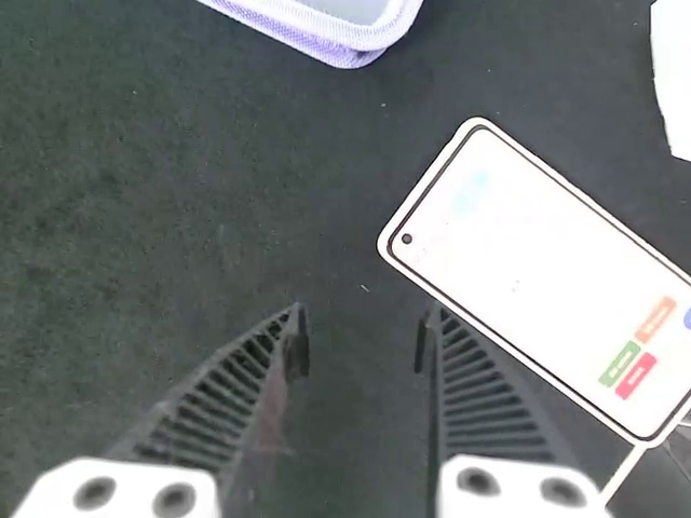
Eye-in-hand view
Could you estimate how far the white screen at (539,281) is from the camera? approximately 9.0 inches
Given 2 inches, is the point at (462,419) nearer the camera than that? no
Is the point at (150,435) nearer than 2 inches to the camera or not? no
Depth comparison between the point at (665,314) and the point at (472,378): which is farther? the point at (665,314)
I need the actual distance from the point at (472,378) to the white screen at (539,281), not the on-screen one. approximately 5.5 inches
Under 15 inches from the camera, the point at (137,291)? yes
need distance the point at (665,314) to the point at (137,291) approximately 9.8 inches
